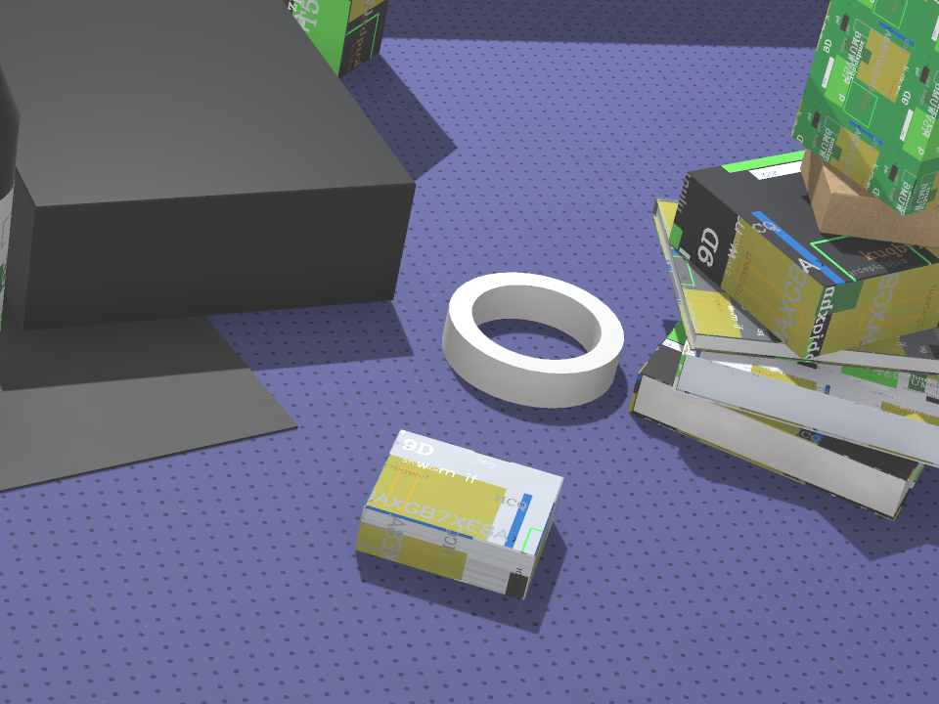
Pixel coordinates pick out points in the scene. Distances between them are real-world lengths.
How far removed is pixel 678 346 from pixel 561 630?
244 millimetres

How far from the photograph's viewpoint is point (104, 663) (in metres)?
1.159

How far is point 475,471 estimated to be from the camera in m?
1.286

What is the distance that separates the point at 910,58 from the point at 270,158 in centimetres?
36.0

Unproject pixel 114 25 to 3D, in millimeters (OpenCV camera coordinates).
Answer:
(-215, -198, 1505)

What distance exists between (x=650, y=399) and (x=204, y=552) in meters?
0.295

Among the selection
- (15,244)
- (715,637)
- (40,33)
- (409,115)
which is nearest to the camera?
(715,637)

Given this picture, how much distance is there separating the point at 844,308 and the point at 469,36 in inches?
19.62

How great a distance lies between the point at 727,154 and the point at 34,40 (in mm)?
487

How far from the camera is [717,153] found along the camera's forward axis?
1.689 meters

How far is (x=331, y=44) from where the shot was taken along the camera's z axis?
166.6 cm

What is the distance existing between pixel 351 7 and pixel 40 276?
385 millimetres

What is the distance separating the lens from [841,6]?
1.363 m

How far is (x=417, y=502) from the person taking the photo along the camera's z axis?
1.256 meters

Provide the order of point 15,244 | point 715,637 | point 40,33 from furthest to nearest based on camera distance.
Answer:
1. point 40,33
2. point 15,244
3. point 715,637

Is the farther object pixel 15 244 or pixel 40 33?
pixel 40 33

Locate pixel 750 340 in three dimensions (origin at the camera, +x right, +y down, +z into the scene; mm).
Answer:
(156, -6, 1376)

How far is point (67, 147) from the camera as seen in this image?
1376 mm

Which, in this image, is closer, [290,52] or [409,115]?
[290,52]

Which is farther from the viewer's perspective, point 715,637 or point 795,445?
point 795,445

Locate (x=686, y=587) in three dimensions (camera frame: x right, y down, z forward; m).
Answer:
(0.112, 0.122, 1.287)

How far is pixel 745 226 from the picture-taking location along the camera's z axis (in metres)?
1.384

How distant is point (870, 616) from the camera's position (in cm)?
129.5
